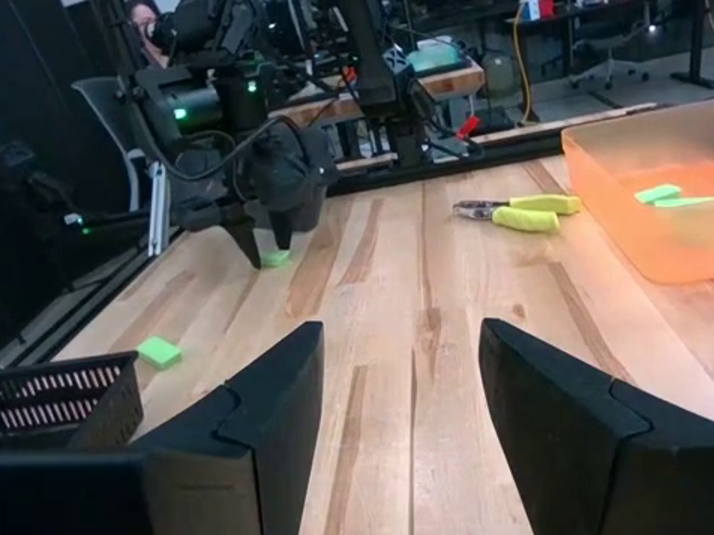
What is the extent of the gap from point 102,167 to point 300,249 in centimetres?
344.2

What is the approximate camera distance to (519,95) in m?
4.500

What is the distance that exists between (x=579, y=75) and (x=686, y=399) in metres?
4.893

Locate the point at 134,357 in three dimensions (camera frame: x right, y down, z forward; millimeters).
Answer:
(-157, 63, 347)

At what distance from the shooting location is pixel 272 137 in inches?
19.89

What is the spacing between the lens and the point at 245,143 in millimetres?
475

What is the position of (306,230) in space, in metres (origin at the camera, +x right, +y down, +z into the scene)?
(-0.063, -0.047, 0.618)

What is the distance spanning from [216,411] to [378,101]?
63.8 cm

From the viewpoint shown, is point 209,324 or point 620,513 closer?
point 620,513

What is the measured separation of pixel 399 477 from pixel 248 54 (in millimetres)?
397

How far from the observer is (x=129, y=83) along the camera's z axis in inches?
16.61

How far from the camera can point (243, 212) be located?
51.3cm

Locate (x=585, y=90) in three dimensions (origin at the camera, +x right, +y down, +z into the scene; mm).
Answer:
(2041, -1580, 4308)

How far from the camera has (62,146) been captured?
124.15 inches

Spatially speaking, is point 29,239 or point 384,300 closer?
point 384,300

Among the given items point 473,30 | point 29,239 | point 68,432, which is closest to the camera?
point 68,432

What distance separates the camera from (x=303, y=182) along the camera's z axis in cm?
52.1

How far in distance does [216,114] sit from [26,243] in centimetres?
294.8

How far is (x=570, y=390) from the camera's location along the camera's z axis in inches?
2.94

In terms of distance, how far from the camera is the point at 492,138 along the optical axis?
0.770 meters

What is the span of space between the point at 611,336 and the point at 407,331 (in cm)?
14.7

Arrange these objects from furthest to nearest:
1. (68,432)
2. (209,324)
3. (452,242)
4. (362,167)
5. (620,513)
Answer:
1. (362,167)
2. (452,242)
3. (209,324)
4. (68,432)
5. (620,513)

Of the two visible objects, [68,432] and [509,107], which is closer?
[68,432]
